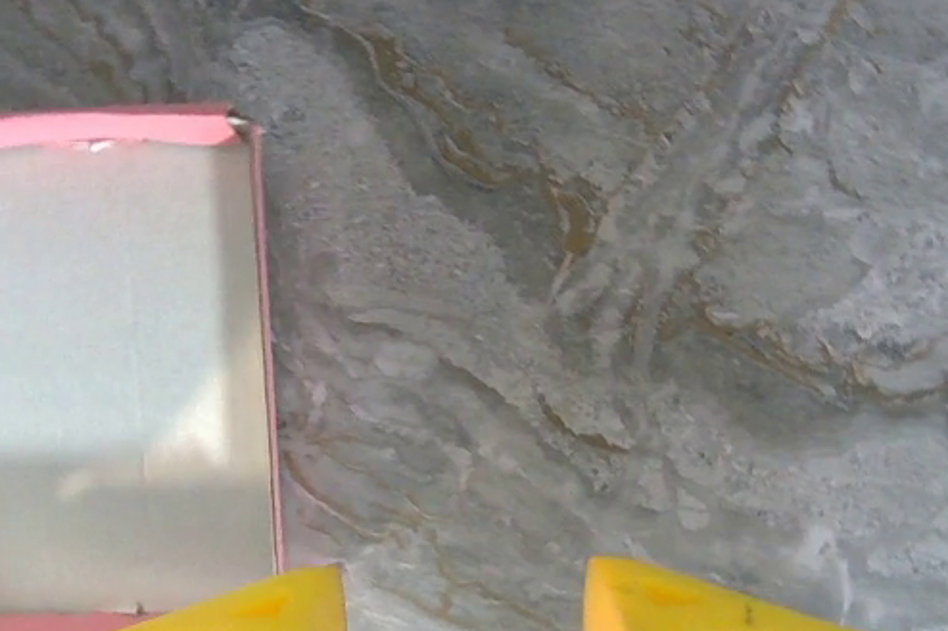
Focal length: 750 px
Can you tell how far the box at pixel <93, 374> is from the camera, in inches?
12.0
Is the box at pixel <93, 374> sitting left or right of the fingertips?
left
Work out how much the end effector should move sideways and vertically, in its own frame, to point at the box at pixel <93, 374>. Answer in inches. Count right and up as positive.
[-5.9, -3.2]
